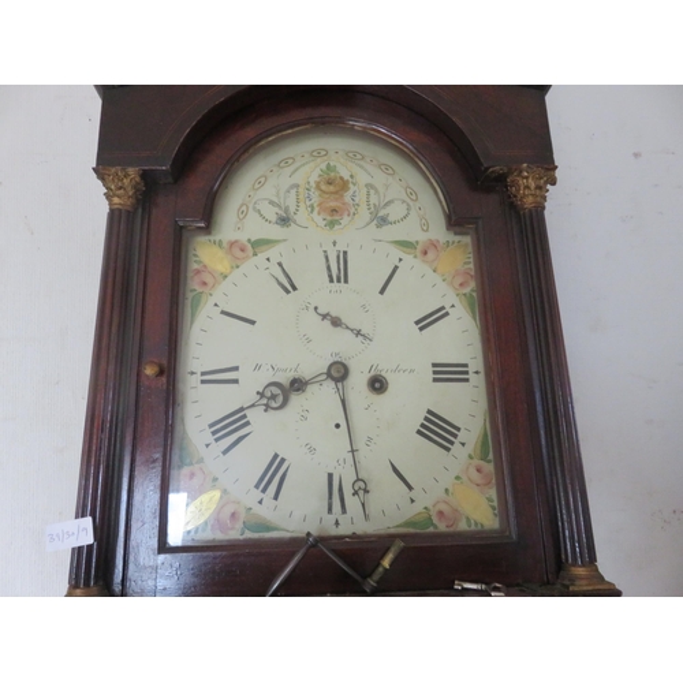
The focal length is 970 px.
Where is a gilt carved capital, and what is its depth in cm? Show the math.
Location: (526, 185)
Opposite edges: (488, 174), (547, 189)
Size in pixels = sqrt((547 - 488)**2 + (189 - 174)**2) = 61 px
True size ~ 6.4 cm
Depth = focal length * true size / size in pixels = 970 * 6.4 / 61 = 101.8 cm
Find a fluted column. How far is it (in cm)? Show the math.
Location: (556, 381)
Opposite edges: (523, 164), (585, 590)
Size in pixels = sqrt((585 - 523)**2 + (590 - 164)**2) = 430 px
True size ~ 42.4 cm
Depth = focal length * true size / size in pixels = 970 * 42.4 / 430 = 95.6 cm
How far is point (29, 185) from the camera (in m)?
1.20
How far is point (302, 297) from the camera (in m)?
1.02
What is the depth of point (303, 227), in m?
1.05
